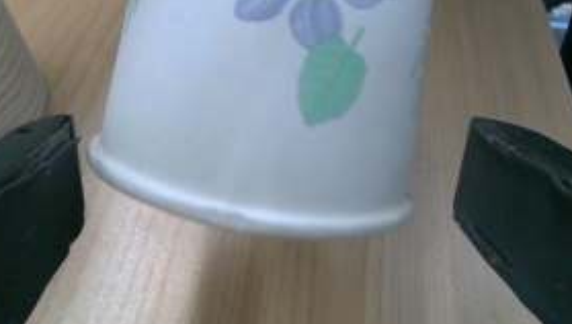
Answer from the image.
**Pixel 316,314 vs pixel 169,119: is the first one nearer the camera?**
no

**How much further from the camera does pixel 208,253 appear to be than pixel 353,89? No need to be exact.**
79 millimeters

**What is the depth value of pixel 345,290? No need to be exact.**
153 millimeters

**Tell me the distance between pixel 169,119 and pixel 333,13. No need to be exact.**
33 millimeters

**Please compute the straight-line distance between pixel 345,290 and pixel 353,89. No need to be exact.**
94 millimeters

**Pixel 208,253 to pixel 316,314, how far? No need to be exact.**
42 millimeters

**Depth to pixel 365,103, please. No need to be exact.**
79 millimeters

